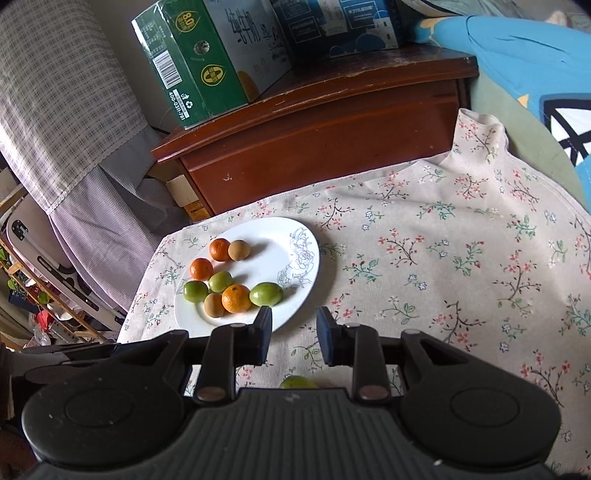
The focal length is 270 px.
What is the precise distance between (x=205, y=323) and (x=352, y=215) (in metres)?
0.233

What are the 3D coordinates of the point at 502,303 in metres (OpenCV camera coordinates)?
(0.199, 0.052, 0.200)

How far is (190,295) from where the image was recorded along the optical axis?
0.329m

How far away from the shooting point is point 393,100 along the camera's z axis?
1.031 feet

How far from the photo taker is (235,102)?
0.324 metres

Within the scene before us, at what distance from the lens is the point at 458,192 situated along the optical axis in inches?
12.57

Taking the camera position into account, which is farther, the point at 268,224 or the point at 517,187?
the point at 268,224

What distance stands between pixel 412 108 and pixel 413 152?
7.1 centimetres

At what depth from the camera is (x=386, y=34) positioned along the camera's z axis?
0.379 metres

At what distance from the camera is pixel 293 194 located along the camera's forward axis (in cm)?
43.2

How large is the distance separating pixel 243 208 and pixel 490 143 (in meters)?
0.395

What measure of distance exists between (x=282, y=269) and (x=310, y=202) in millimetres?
118

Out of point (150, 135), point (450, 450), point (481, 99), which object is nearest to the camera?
point (450, 450)

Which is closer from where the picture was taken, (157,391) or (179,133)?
(157,391)

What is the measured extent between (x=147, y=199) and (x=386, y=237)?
0.525 m

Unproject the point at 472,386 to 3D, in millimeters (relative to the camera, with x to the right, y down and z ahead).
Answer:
(45, 35, 51)

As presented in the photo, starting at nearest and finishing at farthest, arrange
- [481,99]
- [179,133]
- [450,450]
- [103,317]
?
[450,450] < [481,99] < [179,133] < [103,317]

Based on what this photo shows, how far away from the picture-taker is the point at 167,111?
0.727 m

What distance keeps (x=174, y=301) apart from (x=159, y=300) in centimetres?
5.9

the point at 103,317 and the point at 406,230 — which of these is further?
the point at 103,317

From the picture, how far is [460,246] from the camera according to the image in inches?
10.51

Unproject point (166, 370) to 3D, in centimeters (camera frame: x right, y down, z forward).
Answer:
(-3.4, 3.3, 6.4)

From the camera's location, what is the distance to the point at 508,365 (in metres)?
0.161
